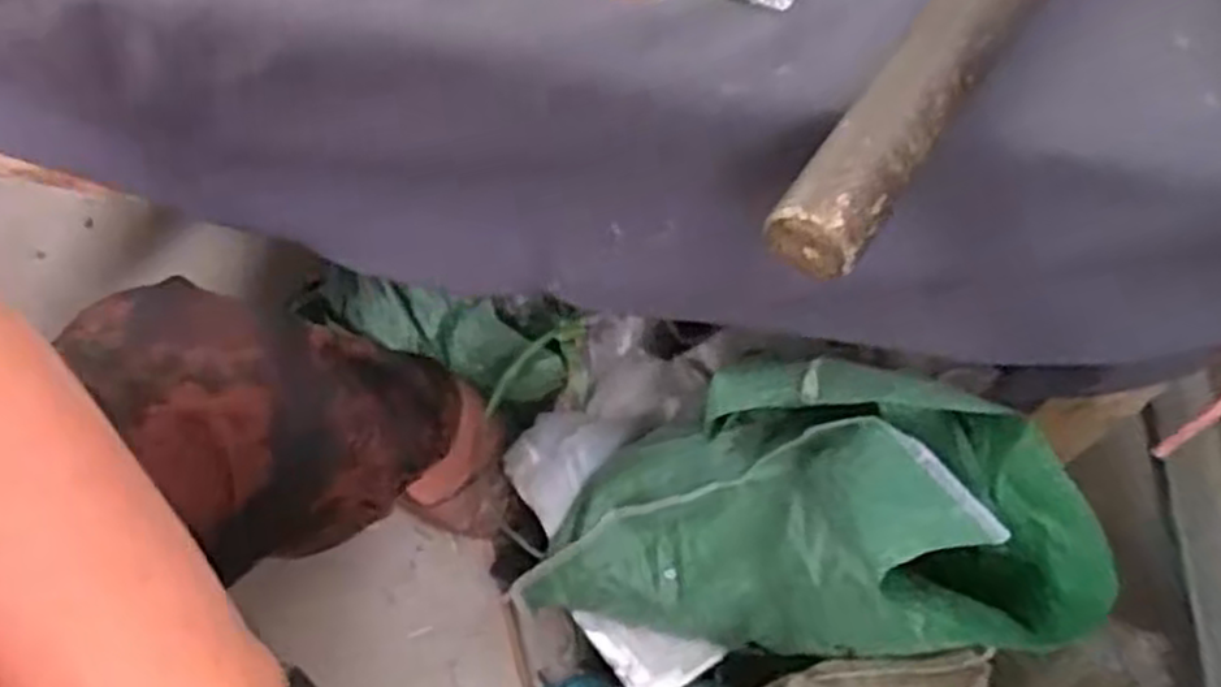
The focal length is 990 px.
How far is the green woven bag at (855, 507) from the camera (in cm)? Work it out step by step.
Endpoints: (521, 583), (1117, 579)
True size ≈ 32.0 cm
Size in the image = √((1117 - 521)² + (583 - 579)²) = 596 px
Depth = focal length · true size / size in the image = 990 · 32.0 / 596 = 53.2 cm
